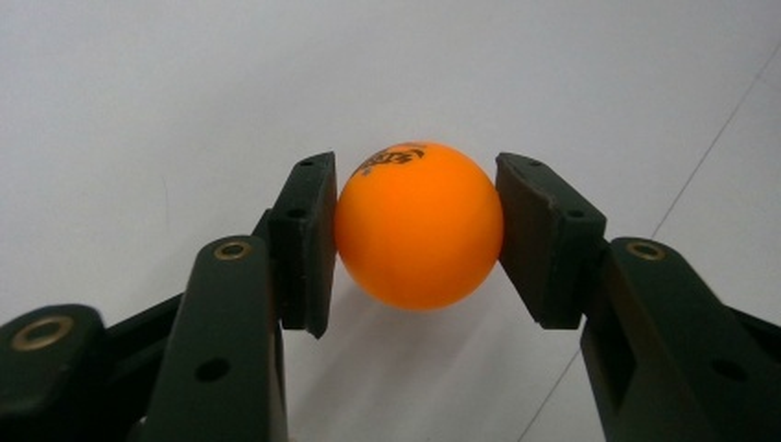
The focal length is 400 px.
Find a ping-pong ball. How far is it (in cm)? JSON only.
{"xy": [419, 223], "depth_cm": 9.4}
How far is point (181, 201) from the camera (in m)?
0.14
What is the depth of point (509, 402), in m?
0.12
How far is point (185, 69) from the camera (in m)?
0.16
